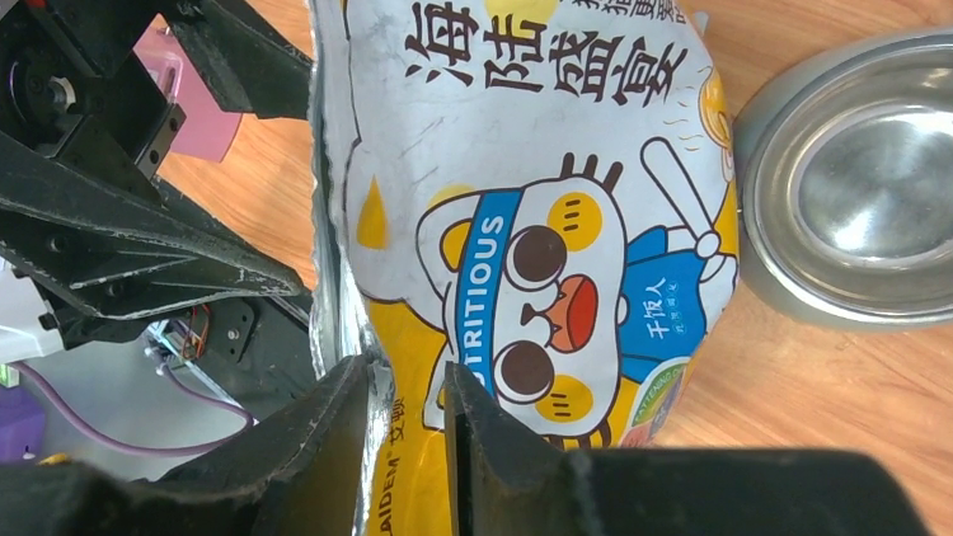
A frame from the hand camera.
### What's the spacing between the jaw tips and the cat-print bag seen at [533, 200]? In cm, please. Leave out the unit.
9.6

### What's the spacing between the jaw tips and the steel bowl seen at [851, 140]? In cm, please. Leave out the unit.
29.6

